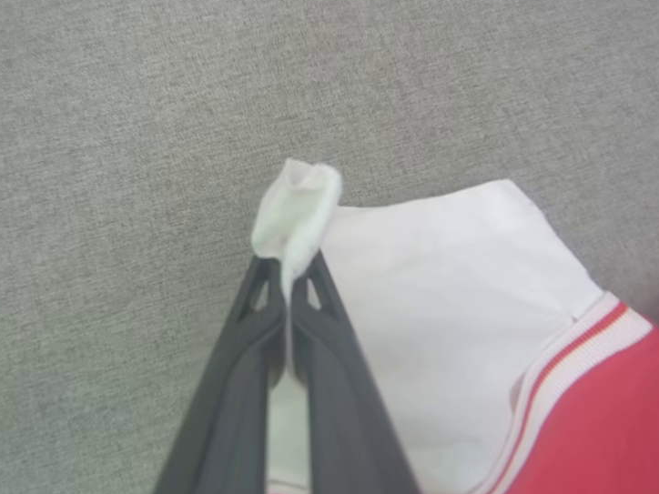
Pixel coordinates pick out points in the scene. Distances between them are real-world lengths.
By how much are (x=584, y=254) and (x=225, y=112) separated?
0.152m

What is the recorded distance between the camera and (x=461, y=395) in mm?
157

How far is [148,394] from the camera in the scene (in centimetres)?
15.0

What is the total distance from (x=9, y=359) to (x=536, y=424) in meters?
0.182

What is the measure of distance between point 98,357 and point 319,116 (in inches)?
4.72

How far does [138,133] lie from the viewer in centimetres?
16.5

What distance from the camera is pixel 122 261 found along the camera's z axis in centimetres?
15.6

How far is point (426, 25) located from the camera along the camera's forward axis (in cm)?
19.0

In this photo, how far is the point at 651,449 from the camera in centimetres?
16.7

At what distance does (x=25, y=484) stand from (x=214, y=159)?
0.127m

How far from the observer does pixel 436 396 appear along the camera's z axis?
0.509 ft

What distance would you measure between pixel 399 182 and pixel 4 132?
154 mm

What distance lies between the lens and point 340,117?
176mm

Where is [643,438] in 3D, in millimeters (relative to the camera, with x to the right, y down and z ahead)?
(113, 69, 166)

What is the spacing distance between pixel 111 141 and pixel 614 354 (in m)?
0.203

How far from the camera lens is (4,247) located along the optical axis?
152mm

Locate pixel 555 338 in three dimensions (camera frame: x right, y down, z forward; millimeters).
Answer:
(81, 33, 164)

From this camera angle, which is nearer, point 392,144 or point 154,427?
point 154,427

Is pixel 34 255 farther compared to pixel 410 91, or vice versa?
pixel 410 91

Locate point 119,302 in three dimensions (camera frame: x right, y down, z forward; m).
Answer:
(-0.074, 0.019, 0.153)
